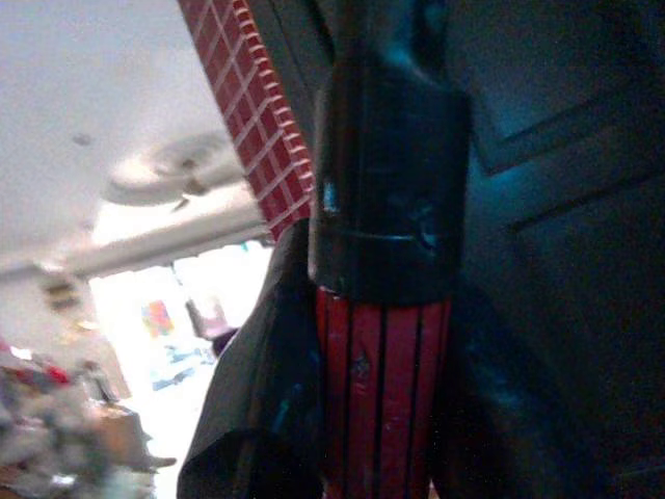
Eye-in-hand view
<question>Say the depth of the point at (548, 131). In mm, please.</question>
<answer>533</answer>
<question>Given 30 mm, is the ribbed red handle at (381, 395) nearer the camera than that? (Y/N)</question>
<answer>N.</answer>
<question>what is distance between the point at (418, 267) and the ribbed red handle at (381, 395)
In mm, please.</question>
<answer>20</answer>
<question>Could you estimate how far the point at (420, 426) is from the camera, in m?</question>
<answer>0.063</answer>
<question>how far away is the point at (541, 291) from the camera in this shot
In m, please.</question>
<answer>0.543</answer>
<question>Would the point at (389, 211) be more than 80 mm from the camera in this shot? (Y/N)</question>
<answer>N.</answer>
